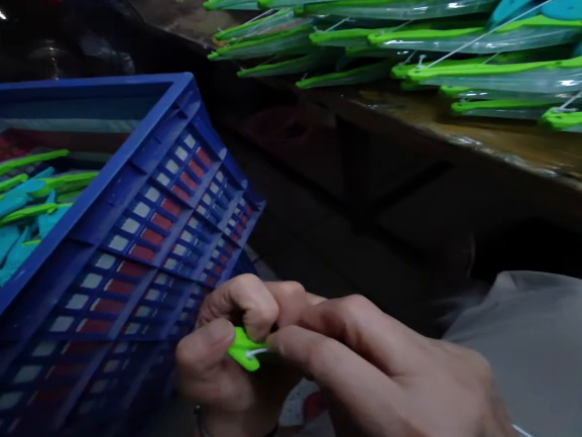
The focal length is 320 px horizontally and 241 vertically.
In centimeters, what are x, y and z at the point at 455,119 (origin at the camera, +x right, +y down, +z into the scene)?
(19.7, -16.3, 41.6)

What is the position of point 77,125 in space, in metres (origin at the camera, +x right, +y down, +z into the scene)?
(-0.426, -0.242, 0.563)

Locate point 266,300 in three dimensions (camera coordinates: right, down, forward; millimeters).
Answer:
(-15, 58, 177)

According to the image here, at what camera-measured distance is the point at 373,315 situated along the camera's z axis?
14.7cm

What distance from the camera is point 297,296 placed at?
0.607 ft

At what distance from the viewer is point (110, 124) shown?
523 millimetres

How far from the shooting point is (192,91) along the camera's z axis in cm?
38.6

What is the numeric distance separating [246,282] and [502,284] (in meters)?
0.34

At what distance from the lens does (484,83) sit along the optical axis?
0.30 m

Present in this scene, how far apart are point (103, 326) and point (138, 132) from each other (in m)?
0.31

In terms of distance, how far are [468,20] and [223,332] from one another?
0.47m

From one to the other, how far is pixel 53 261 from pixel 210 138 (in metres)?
0.30

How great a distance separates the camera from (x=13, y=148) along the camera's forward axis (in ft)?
2.21

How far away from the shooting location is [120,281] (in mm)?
381

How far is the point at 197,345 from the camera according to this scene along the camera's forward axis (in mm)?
162

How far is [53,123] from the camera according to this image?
0.57m
